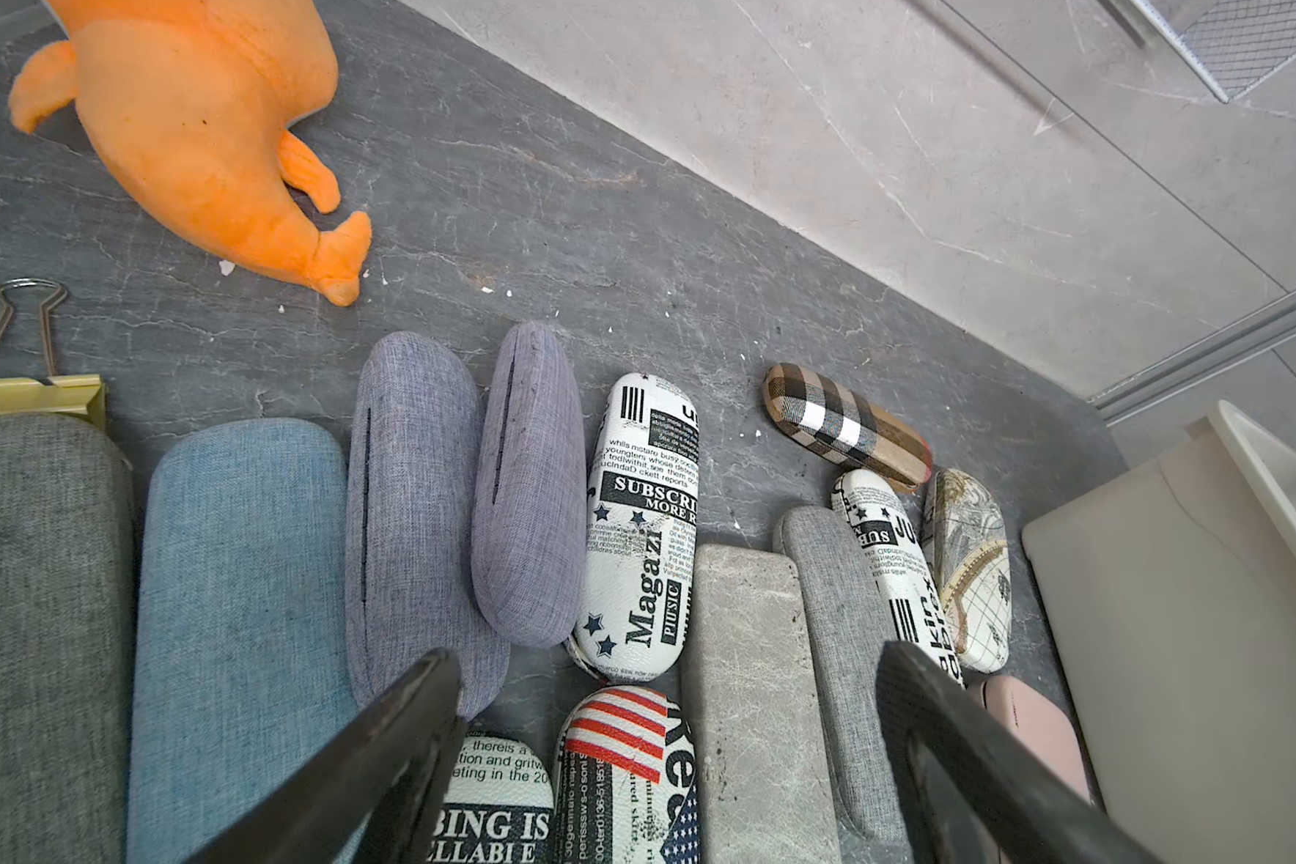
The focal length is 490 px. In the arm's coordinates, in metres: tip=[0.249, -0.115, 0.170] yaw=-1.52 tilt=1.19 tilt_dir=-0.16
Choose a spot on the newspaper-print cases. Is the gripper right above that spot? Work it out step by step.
Newspaper-print cases: at (639, 517)
Where the gripper would land: (514, 750)
Error right in the picture ≈ 0.044 m
Error up in the picture ≈ 0.097 m
Picture right, in the arm's axes = (cos(yaw), sin(yaw)) = (cos(-1.52), sin(-1.52)) = (0.051, -0.999)
Picture up, in the arm's axes = (-sin(yaw), cos(yaw)) = (0.999, 0.051)
Move = error right × picture right + error up × picture up = 0.044 × (0.051, -0.999) + 0.097 × (0.999, 0.051) = (0.099, -0.039) m
New position = tip + move = (0.249, -0.115) + (0.099, -0.039) = (0.348, -0.154) m
Length of the move = √(0.099² + (-0.039)²) = 0.106 m
Lined up (within 0.02 m)? 0.106 ≥ 0.02, so no
